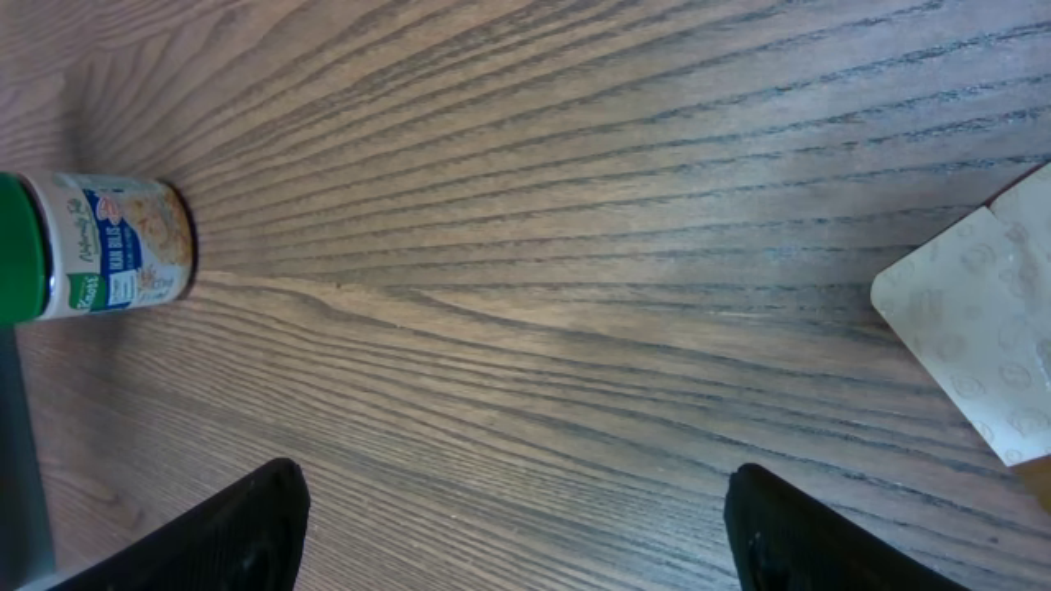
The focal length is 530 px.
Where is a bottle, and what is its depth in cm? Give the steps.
Pixel: (96, 237)
Endpoints: (97, 176), (97, 312)
Apparent span = 312 - 176 = 136 px
Real span ≈ 6.4 cm
Distance from the camera = focal length · real span / apparent span = 530 · 6.4 / 136 = 24.9 cm
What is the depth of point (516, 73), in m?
0.164
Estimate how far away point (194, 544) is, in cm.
6.4
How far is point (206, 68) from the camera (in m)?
0.248
